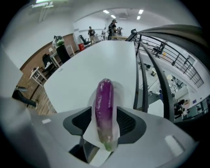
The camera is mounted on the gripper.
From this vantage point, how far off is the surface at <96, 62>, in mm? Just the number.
293
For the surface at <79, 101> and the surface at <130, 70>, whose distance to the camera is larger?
surface at <130, 70>
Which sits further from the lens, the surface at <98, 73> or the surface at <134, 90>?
surface at <98, 73>
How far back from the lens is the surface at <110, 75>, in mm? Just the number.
211
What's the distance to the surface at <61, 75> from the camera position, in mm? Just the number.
263
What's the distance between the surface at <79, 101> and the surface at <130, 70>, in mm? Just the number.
251
